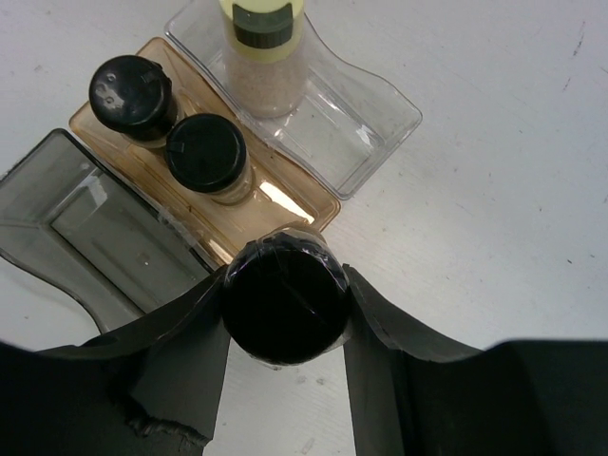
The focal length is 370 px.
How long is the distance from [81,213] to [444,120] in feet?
0.994

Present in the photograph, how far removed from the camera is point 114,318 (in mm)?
285

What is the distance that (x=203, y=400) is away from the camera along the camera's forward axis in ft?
0.328

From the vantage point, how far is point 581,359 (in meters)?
0.033

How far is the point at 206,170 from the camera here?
0.617ft

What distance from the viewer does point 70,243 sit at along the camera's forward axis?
284 mm

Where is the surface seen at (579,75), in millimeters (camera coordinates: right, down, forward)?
(244, -140, 326)

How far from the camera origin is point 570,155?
0.322 m

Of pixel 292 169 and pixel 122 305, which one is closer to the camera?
pixel 292 169

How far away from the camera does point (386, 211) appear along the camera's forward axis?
306mm

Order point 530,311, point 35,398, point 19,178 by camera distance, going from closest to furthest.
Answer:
point 35,398 < point 19,178 < point 530,311

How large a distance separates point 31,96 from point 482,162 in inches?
14.50

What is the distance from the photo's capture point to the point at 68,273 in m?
0.283

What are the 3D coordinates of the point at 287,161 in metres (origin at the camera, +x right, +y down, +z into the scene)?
(-0.011, -0.047, 0.242)

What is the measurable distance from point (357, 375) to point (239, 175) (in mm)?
121

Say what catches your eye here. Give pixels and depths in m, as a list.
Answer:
- amber bin (286, 199): 0.299 m
- held bottle (283, 318): 0.121 m
- yellow-green-capped bottle (258, 39): 0.197 m

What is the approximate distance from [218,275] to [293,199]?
0.580 ft

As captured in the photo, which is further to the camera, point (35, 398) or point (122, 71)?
point (122, 71)
